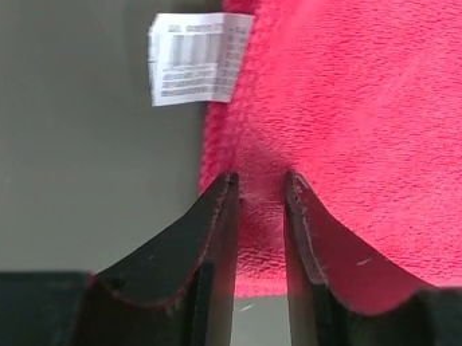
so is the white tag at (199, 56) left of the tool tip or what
yes
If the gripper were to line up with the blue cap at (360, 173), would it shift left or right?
blue cap not visible
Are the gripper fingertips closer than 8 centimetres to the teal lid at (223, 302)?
no teal lid in this image
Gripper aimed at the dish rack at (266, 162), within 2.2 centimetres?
not visible
